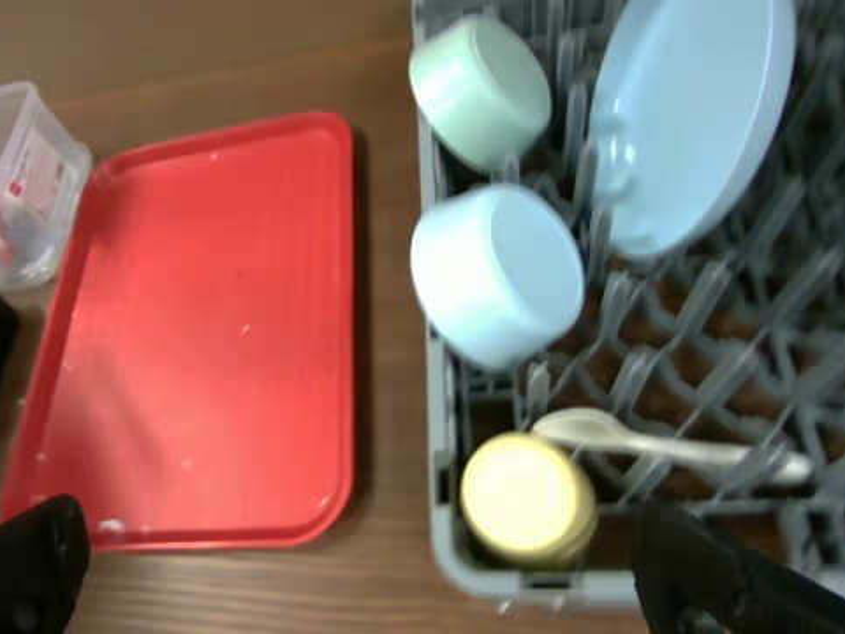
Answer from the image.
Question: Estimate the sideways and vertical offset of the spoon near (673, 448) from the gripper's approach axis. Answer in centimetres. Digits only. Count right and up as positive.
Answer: [18.5, -14.0]

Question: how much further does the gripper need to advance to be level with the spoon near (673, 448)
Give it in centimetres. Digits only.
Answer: 20.3

